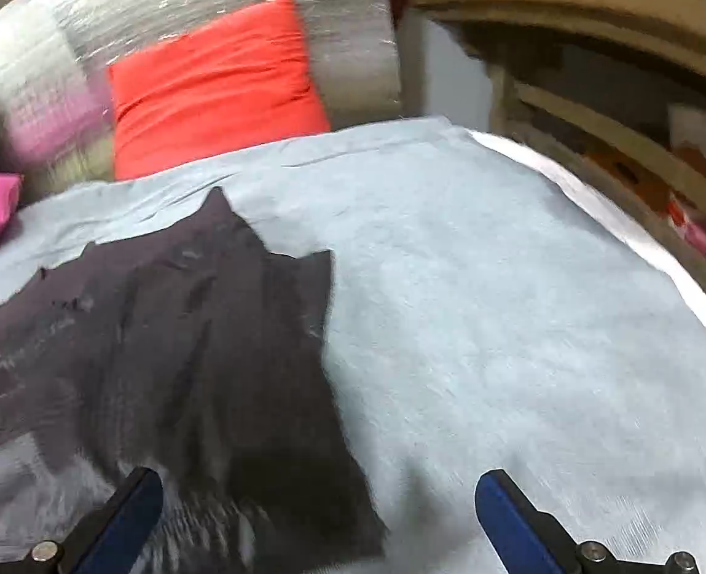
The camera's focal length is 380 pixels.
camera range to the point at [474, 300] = 26.9 centimeters
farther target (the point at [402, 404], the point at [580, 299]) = the point at [580, 299]
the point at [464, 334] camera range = 24.7 centimeters
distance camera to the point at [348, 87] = 67.6 centimeters
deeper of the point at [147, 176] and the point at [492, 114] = the point at [492, 114]
